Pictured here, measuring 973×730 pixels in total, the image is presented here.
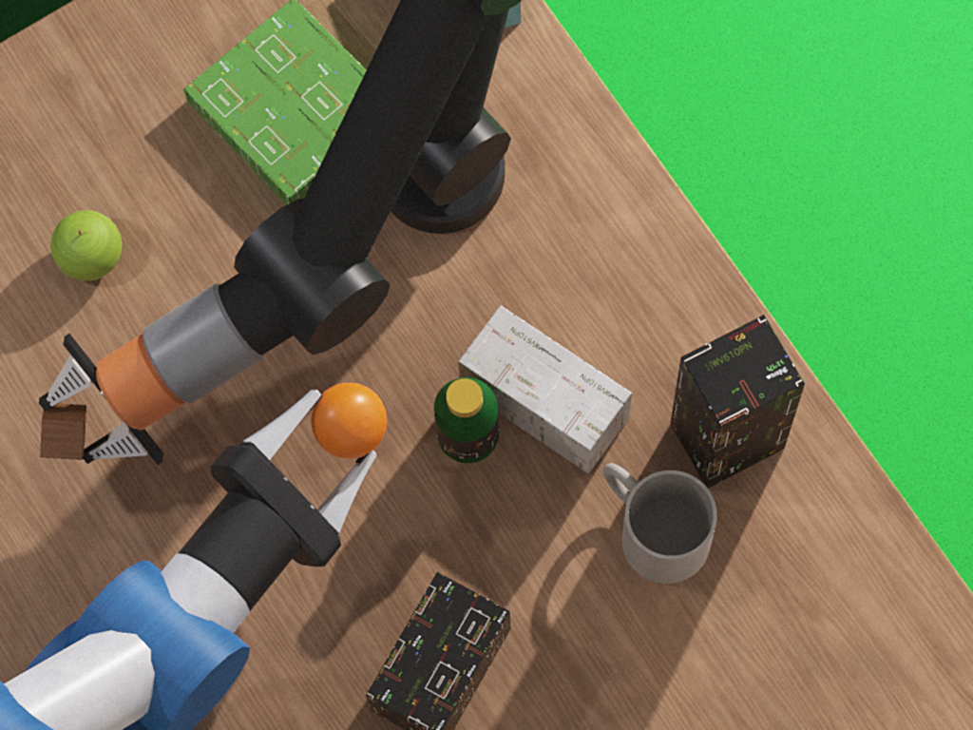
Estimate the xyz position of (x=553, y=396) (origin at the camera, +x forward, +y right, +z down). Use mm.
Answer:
(2241, 57, 27)

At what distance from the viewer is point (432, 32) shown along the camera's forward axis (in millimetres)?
2025

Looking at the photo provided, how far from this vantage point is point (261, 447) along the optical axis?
2.143 m

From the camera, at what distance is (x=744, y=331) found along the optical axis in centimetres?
213.1

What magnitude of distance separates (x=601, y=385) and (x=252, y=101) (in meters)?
0.423

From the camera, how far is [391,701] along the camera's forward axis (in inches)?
85.33

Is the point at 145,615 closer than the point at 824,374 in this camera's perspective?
Yes

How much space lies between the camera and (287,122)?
2.372 m

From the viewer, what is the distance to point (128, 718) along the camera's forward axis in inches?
80.31

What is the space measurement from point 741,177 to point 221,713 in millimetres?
1261

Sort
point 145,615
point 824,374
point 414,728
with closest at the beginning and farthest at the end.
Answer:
point 145,615
point 414,728
point 824,374

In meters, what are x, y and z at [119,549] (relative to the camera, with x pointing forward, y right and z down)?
(2.286, -0.318, 0.160)

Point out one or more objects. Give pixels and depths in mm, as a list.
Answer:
- mug (664, 523): 2279 mm
- bottle (467, 419): 2214 mm

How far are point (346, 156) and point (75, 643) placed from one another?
1.432ft

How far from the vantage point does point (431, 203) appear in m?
2.339

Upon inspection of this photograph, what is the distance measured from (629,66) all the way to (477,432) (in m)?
1.172

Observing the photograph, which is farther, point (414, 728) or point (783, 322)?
point (783, 322)

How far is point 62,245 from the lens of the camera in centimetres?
231.6
